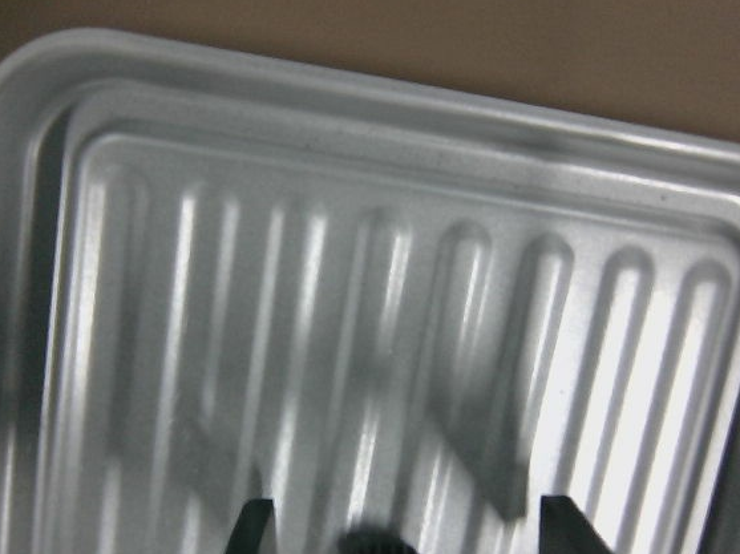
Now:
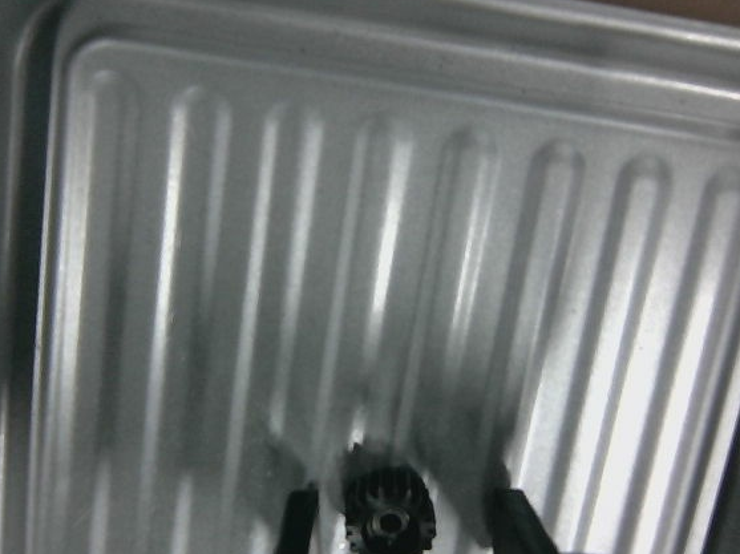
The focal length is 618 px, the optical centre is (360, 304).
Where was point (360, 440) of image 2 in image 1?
[359, 516]
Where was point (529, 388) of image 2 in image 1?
[520, 464]
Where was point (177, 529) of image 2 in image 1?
out of view
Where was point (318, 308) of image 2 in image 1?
[319, 390]
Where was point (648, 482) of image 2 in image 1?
[631, 552]
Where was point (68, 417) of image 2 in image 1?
[71, 496]
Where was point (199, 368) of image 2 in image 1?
[203, 447]
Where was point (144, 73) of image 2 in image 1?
[154, 167]
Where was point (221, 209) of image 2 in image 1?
[226, 295]
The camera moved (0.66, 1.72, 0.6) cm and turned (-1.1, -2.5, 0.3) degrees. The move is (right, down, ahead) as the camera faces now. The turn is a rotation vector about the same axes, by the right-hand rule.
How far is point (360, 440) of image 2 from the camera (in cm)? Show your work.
In image 1: (359, 516)
Lens distortion: small
With the camera's turn undone = (359, 516) rotated by (1.1, 2.5, -0.3) degrees = (387, 503)
Shift in y = 503 - 440 = 63 px
Pixels from centre = 503 - 304 = 199 px
Depth = (focal length * move down - pixels from centre * move ahead) / shift = (618 * 1.72 - 199 * 0.6) / 63 = (1062.96 - 119.4) / 63 = 943.56 / 63 = 15.0 cm
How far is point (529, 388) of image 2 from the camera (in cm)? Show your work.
In image 1: (520, 464)
Lens distortion: small
With the camera's turn undone = (520, 464) rotated by (1.1, 2.5, -0.3) degrees = (549, 452)
Shift in y = 452 - 388 = 64 px
Pixels from centre = 452 - 304 = 148 px
Depth = (focal length * move down - pixels from centre * move ahead) / shift = (618 * 1.72 - 148 * 0.6) / 64 = (1062.96 - 88.8) / 64 = 974.16 / 64 = 15.2 cm
